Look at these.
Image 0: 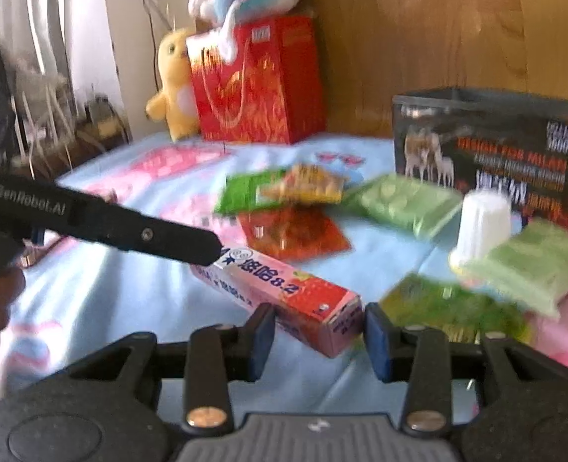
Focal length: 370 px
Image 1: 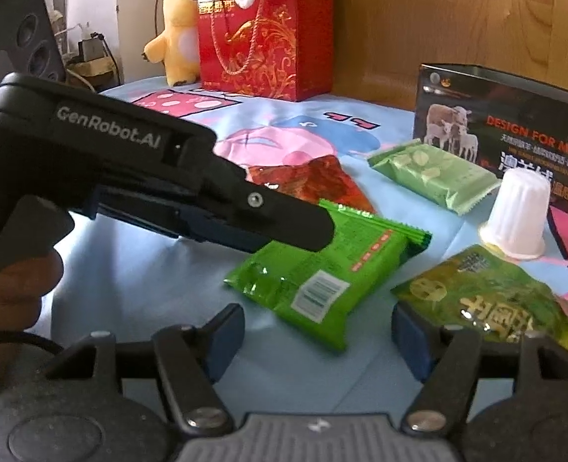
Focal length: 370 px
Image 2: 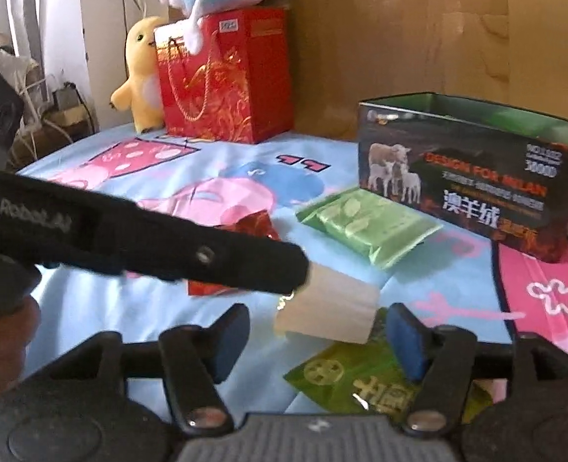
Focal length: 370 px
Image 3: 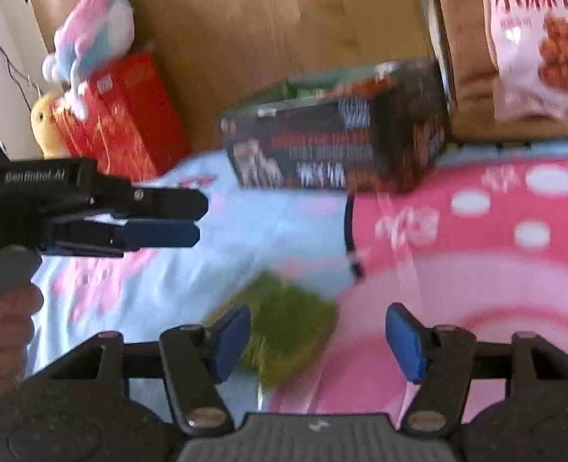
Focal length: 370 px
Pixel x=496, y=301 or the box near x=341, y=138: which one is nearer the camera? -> Pixel x=496, y=301
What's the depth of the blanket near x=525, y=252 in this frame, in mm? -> Around 171 mm
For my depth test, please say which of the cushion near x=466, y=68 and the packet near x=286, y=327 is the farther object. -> The cushion
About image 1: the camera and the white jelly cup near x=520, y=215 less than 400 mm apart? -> Yes
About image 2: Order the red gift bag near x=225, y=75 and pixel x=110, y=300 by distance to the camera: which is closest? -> Pixel x=110, y=300
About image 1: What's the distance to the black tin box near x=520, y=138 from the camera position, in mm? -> Around 240 mm
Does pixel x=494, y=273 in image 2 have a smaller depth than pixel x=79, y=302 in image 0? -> Yes
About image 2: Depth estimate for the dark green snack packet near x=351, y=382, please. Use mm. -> Around 150 mm
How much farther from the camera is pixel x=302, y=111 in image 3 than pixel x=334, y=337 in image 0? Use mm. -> 146 mm
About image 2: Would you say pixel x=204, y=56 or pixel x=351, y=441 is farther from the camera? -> Pixel x=204, y=56
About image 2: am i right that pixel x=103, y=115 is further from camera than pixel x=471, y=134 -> Yes
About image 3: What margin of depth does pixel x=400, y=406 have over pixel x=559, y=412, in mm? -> Around 89 mm
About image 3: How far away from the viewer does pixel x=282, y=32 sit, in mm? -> Around 444 mm
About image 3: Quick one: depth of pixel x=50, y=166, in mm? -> Around 122 mm
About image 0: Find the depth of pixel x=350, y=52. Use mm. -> Around 518 mm
